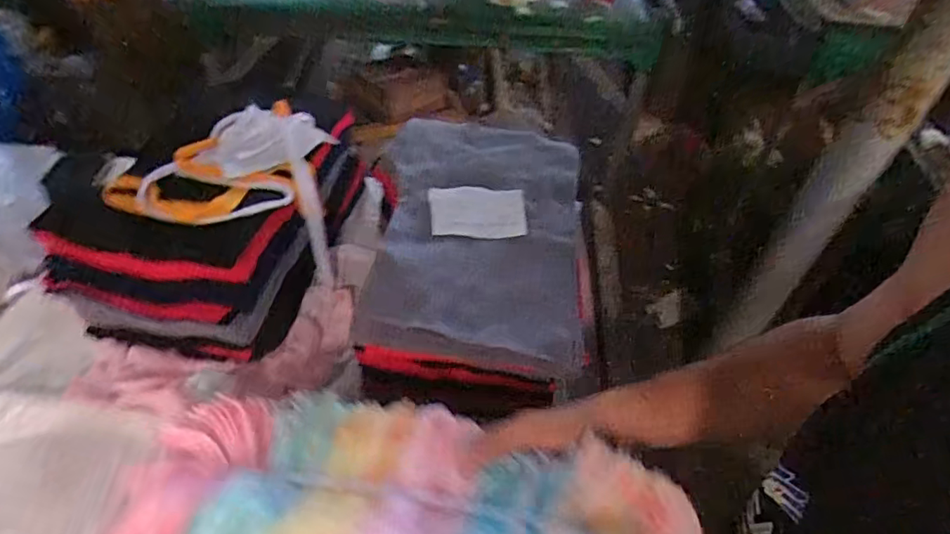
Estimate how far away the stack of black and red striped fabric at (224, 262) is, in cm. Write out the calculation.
Edges: (31, 226), (343, 226)
Physical size ≈ 36.0 cm
Size in the image = 343 - 31 = 312 px
Focal length ≈ 560 px
Depth = focal length * physical size / size in the image = 560 * 36.0 / 312 = 64.6 cm
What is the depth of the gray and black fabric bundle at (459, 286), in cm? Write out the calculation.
Edges: (473, 121), (473, 417)
Physical size ≈ 34.6 cm
Size in the image = 417 - 121 = 296 px
Depth = focal length * physical size / size in the image = 560 * 34.6 / 296 = 65.5 cm
